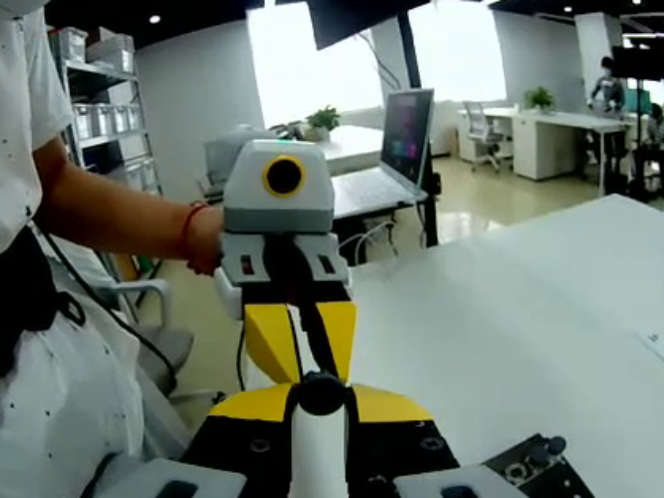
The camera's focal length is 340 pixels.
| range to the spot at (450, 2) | 3.81 metres. |
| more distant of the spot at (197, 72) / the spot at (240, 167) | The spot at (197, 72). |
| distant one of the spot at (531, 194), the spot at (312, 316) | The spot at (531, 194). |
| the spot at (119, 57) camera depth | 1.97 metres. |
